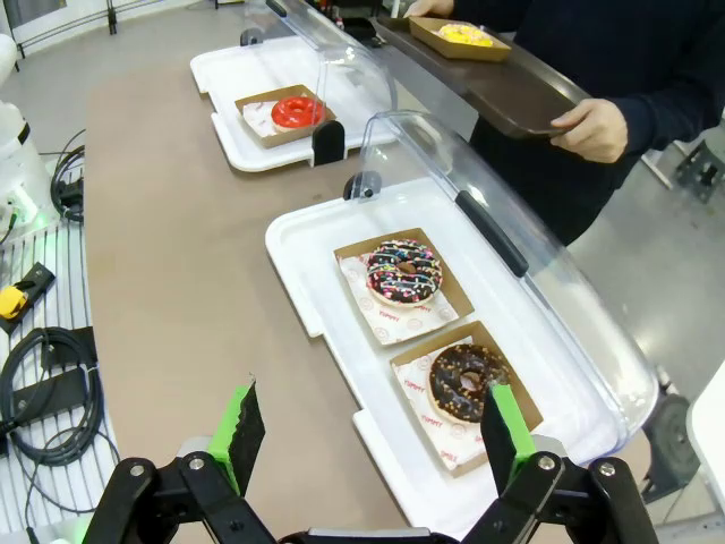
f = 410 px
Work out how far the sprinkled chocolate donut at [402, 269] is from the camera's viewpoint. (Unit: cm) 49.6 cm
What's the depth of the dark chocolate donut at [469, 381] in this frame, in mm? 434 mm
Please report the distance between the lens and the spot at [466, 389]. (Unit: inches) 16.9 in
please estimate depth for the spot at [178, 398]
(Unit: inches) 16.2 in
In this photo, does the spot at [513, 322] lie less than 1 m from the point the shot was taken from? yes
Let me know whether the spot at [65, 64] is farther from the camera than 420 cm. no
